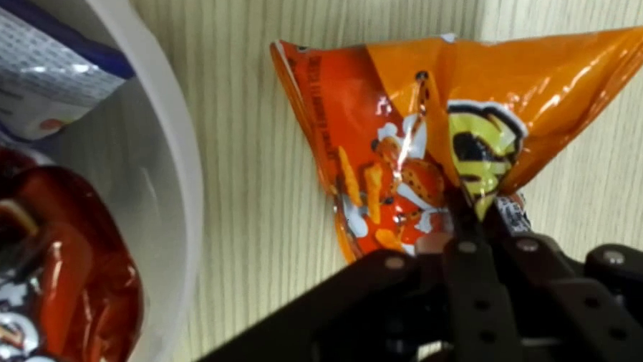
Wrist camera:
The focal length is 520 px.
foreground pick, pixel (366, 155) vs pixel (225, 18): Pixel (366, 155)
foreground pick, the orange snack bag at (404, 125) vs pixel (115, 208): The orange snack bag at (404, 125)
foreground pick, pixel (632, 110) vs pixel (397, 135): Pixel (397, 135)
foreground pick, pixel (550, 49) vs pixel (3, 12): Pixel (550, 49)
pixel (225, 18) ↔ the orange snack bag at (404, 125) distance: 9.3 cm
